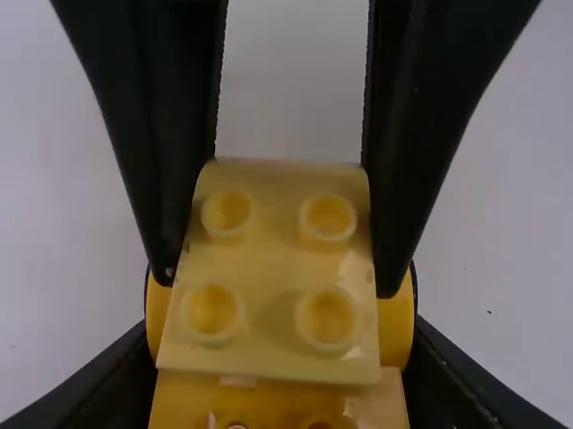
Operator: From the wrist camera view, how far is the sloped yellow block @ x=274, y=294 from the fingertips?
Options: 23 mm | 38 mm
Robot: 38 mm
